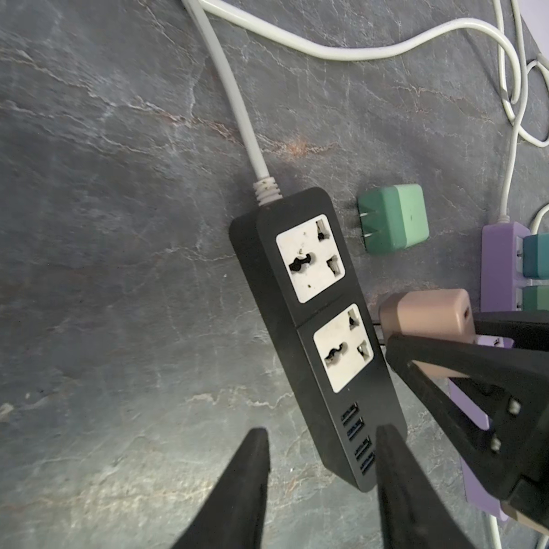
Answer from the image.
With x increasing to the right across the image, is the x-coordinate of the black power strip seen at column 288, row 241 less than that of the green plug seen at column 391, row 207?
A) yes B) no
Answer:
A)
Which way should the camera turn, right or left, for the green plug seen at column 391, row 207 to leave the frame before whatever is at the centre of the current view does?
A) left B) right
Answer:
A)
